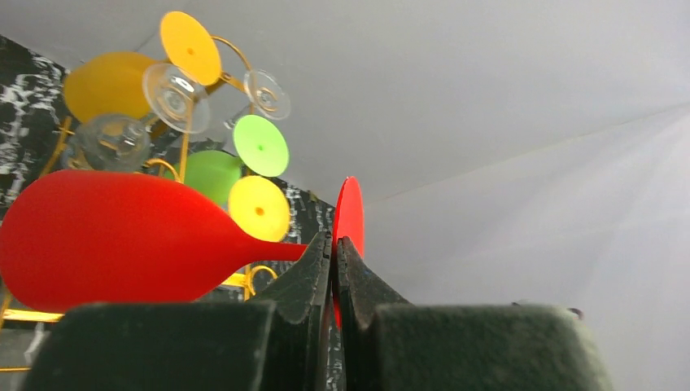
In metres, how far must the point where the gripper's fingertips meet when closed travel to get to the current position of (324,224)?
0.952

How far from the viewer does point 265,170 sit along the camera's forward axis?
15.46 inches

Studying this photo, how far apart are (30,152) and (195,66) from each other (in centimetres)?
33.7

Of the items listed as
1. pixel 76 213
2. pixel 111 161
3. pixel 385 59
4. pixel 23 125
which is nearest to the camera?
pixel 76 213

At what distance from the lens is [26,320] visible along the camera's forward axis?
1.368 feet

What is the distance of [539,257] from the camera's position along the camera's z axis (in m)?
0.825

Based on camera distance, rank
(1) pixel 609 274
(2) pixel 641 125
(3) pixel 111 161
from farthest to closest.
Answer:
(2) pixel 641 125 → (1) pixel 609 274 → (3) pixel 111 161

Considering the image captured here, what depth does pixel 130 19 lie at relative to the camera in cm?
52.3

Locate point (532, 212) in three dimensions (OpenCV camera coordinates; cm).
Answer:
(48.2, 3.3, 86.9)

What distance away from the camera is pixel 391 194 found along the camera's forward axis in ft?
3.721

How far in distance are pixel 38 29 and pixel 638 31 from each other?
0.976 meters

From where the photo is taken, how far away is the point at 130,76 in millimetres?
376

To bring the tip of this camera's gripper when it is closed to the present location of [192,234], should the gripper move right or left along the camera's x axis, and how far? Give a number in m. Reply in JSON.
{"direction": "left", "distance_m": 0.067}

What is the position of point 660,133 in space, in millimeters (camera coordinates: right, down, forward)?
(711, -143, 768)

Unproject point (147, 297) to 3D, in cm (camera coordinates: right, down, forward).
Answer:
(-8.7, 4.5, 15.9)

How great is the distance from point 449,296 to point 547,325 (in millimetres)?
969

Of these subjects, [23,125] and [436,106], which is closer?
[23,125]

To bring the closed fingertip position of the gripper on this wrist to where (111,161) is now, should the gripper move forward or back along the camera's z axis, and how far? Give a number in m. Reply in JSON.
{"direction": "forward", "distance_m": 0.215}

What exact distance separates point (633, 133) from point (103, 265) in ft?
3.373

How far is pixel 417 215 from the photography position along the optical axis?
3.498 feet

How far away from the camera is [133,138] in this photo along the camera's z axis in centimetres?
36.8

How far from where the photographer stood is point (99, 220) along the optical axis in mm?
163

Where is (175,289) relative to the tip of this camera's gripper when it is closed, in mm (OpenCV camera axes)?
(-73, 24, 12)

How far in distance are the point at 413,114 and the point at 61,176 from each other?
2.305 ft

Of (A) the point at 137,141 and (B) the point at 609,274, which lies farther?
(B) the point at 609,274

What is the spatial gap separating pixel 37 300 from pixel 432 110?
74.5 centimetres

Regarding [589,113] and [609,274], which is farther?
[589,113]
